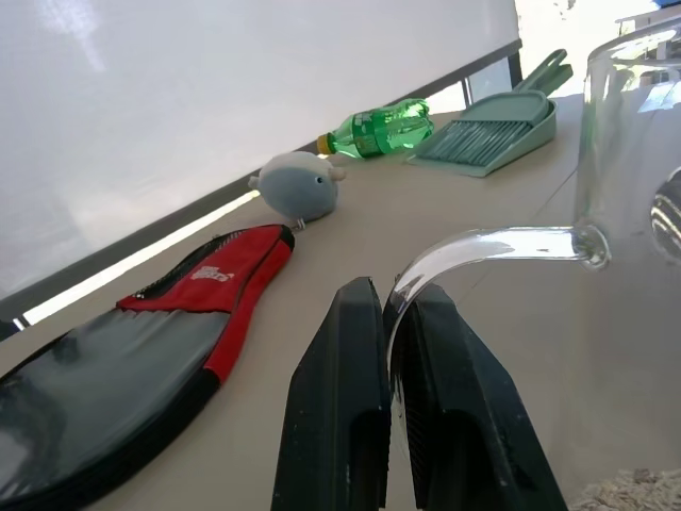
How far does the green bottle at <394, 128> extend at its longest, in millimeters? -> Estimated 160 millimeters.
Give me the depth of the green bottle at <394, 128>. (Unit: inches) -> The green bottle at <394, 128> sits about 21.9 inches away.
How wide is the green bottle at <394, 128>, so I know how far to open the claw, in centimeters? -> 5.8 centimeters wide.
